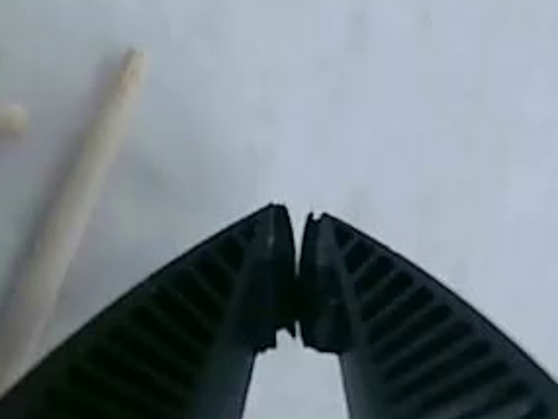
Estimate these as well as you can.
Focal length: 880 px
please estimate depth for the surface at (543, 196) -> approx. 0.180 metres
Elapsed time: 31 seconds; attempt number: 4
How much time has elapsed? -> 31 seconds
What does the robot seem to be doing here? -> It may be getting ready to pick up a thin stick from a pale surface.
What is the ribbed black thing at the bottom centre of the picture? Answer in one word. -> Gripper
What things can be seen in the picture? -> Black gripper fingers, wooden-looking sticks, pale surface
